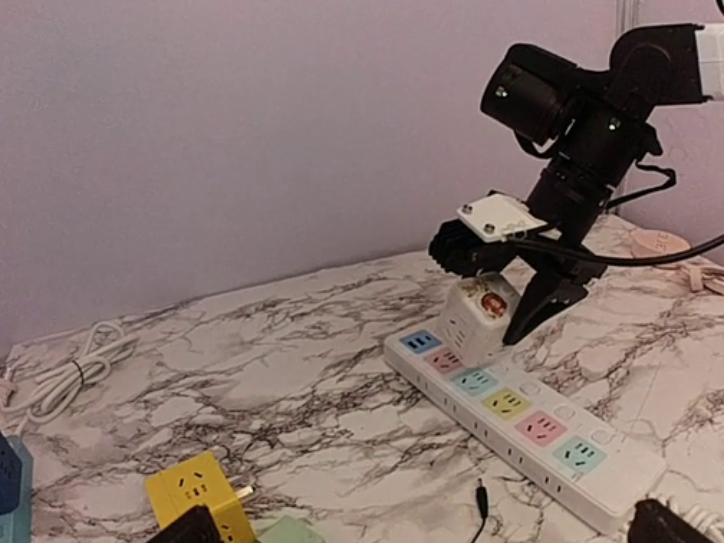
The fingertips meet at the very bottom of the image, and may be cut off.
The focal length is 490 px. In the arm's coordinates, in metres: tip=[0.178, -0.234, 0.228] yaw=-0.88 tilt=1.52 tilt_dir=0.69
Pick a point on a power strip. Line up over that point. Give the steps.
Power strip: at (588, 466)
Where the gripper would land: below the picture
Offset right in the picture ≈ 0.127 m
Offset up in the picture ≈ 0.182 m
Picture right, in the arm's axes = (cos(yaw), sin(yaw)) = (cos(-0.88), sin(-0.88)) = (0.637, -0.771)
Picture up, in the arm's axes = (-sin(yaw), cos(yaw)) = (0.771, 0.637)
Move = offset right × picture right + offset up × picture up = 0.127 × (0.637, -0.771) + 0.182 × (0.771, 0.637) = (0.221, 0.018) m
Target = tip + move = (0.178, -0.234) + (0.221, 0.018) = (0.399, -0.216) m
Length of the move = √(0.221² + 0.018²) = 0.222 m
Already lined up (within 0.02 m)? 0.222 ≥ 0.02, so no
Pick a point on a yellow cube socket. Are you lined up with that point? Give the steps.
Yellow cube socket: at (196, 483)
Where the gripper would land: below the picture
Offset right in the picture ≈ -0.159 m
Offset up in the picture ≈ 0.140 m
Picture right, in the arm's axes = (cos(yaw), sin(yaw)) = (cos(-0.88), sin(-0.88)) = (0.637, -0.771)
Picture up, in the arm's axes = (-sin(yaw), cos(yaw)) = (0.771, 0.637)
Move = offset right × picture right + offset up × picture up = -0.159 × (0.637, -0.771) + 0.140 × (0.771, 0.637) = (0.007, 0.212) m
Target = tip + move = (0.178, -0.234) + (0.007, 0.212) = (0.185, -0.022) m
Length of the move = √(0.007² + 0.212²) = 0.212 m
Lined up (within 0.02 m)? 0.212 ≥ 0.02, so no
